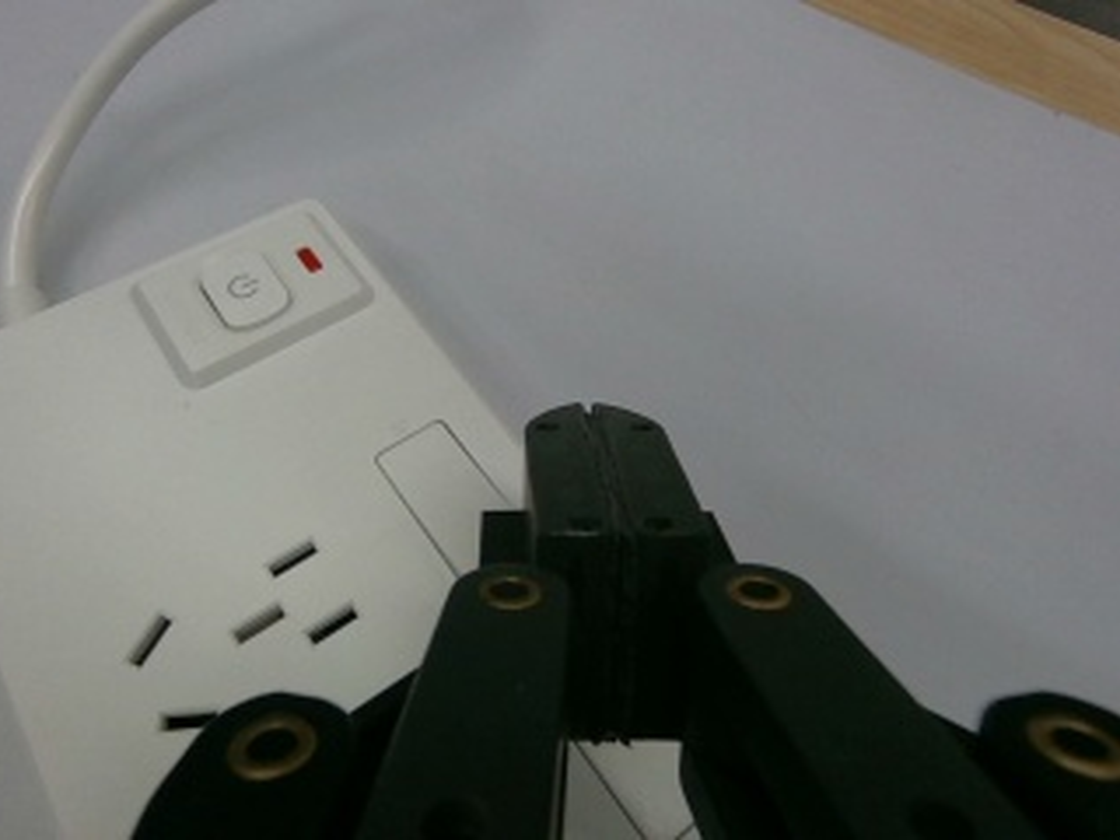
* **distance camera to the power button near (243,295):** 141 millimetres.
